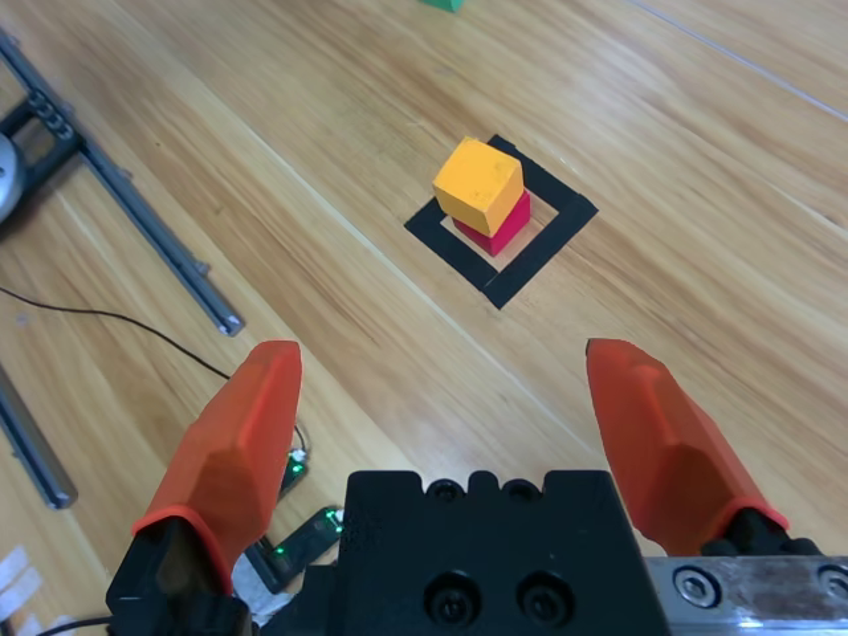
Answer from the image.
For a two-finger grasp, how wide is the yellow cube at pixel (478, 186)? About 52 millimetres.
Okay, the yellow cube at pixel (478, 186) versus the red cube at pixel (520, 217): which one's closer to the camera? The yellow cube.
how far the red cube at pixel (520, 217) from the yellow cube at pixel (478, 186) About 64 millimetres.
